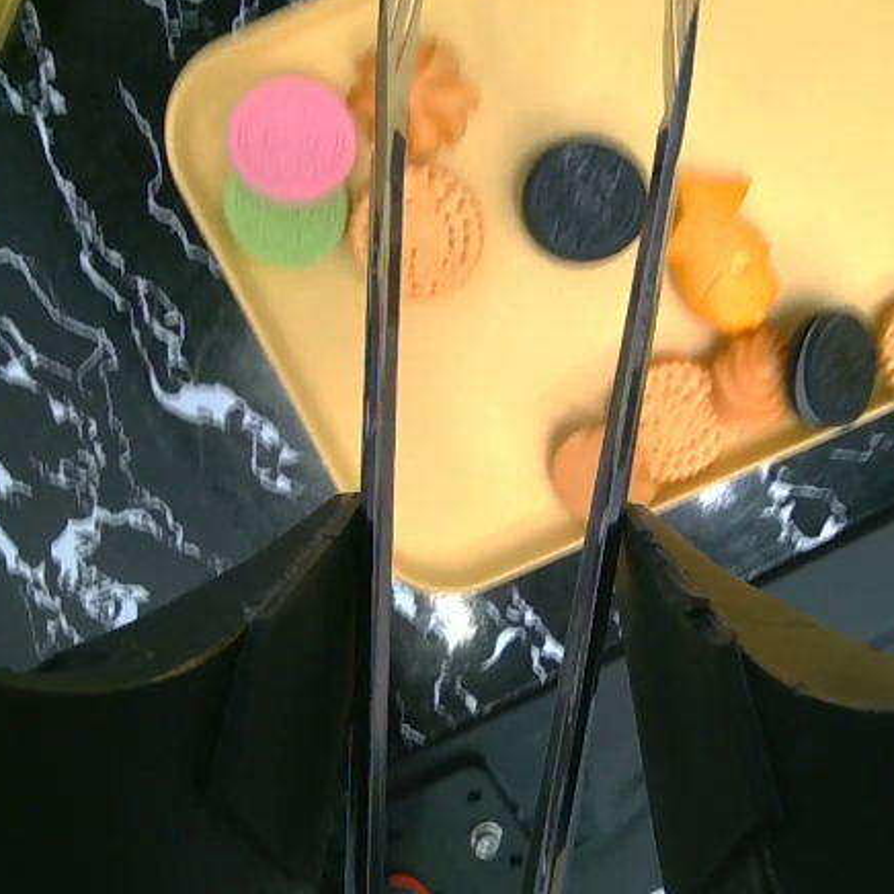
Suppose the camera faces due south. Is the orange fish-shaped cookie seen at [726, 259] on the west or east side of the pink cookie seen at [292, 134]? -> west
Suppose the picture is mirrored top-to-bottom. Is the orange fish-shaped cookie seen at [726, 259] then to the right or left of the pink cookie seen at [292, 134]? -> right
